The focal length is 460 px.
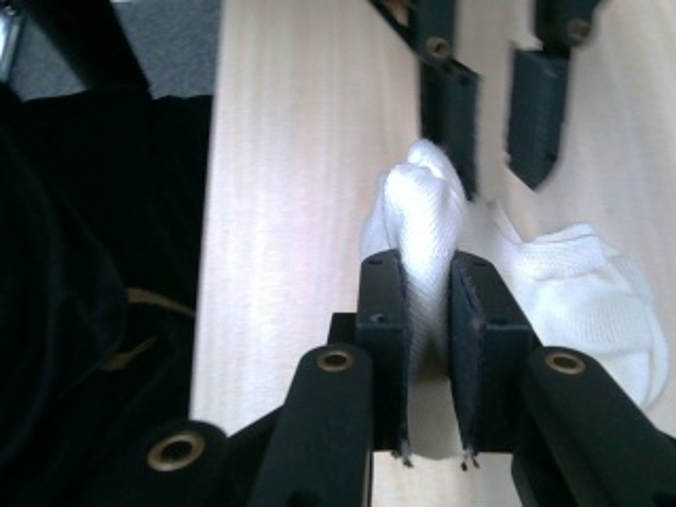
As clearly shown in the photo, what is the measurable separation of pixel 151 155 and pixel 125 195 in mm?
34

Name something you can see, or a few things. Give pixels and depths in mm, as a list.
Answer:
- worktop (279,159): 211 mm
- white sock (552,286): 159 mm

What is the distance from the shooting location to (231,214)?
8.15 inches

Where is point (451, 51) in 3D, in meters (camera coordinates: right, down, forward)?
(0.031, -0.055, 0.122)

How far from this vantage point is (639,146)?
18.4 cm

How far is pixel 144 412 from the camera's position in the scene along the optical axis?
0.956ft

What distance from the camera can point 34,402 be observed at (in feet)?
0.813

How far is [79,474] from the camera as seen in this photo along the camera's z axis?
271 millimetres

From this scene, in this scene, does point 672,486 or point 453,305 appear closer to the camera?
point 672,486

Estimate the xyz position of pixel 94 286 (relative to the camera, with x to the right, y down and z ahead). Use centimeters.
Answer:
(-14.1, 1.9, 27.9)

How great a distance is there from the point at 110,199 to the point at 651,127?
31.3 cm

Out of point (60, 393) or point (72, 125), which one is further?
point (72, 125)

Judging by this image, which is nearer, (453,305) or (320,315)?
(453,305)

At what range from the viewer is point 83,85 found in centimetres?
47.3

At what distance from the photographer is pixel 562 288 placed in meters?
0.157

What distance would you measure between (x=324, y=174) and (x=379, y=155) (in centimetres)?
2.6

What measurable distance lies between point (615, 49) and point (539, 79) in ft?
0.357

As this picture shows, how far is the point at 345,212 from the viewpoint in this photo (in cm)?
19.8
